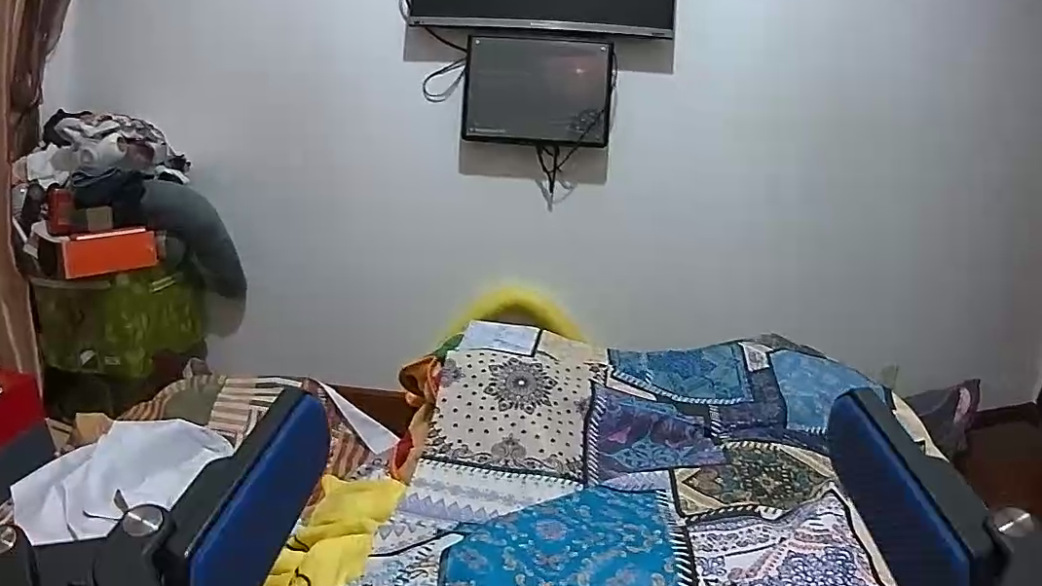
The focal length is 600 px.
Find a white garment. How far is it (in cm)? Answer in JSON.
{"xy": [111, 474], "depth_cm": 61.6}
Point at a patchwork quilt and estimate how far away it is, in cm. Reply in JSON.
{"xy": [783, 581], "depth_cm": 41.5}
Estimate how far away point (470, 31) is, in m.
1.577
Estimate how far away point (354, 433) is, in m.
1.071
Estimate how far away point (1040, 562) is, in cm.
6.4
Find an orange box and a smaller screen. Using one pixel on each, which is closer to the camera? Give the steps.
Orange box: pixel (106, 255), depth ≈ 116.5 cm
Smaller screen: pixel (539, 90), depth ≈ 158.1 cm
Compare the depths: 116.5 < 158.1
Answer: orange box
